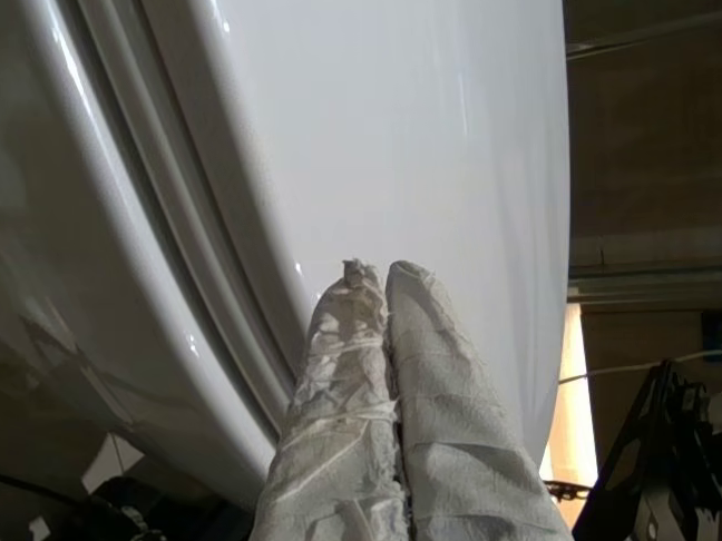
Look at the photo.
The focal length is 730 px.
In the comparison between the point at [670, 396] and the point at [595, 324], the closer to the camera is the point at [670, 396].
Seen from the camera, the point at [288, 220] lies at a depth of 19.7cm.
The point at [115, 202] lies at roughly 19.6cm from the camera.
